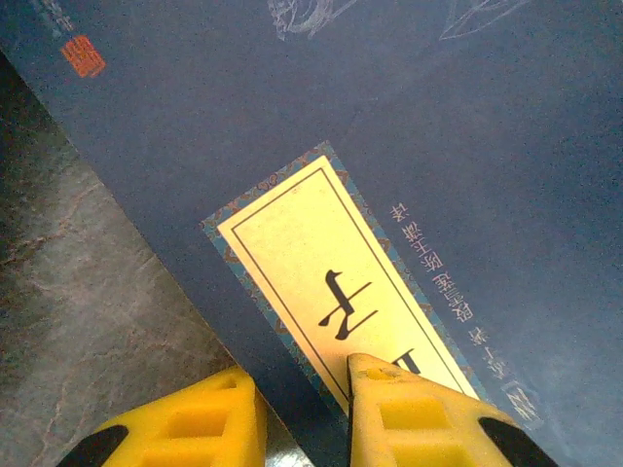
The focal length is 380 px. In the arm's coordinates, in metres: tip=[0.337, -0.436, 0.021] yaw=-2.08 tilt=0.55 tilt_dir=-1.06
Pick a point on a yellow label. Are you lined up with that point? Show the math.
Yellow label: at (302, 263)
Spot straight below the gripper: (311, 376)
Gap right in the image ≈ -0.004 m
Gap up in the image ≈ 0.028 m
Image right, in the arm's axes = (cos(yaw), sin(yaw)) = (cos(-2.08), sin(-2.08)) = (-0.487, -0.873)
Image up, in the arm's axes = (-sin(yaw), cos(yaw)) = (0.873, -0.487)
Move = gap right * image right + gap up * image up = -0.004 * (-0.487, -0.873) + 0.028 * (0.873, -0.487) = (0.026, -0.010) m
Goal = tip + move = (0.337, -0.436) + (0.026, -0.010) = (0.363, -0.446) m
Distance to move = sqrt(0.026^2 + (-0.010)^2) = 0.028 m
Lined up (within 0.02 m)? 0.028 >= 0.02, so no
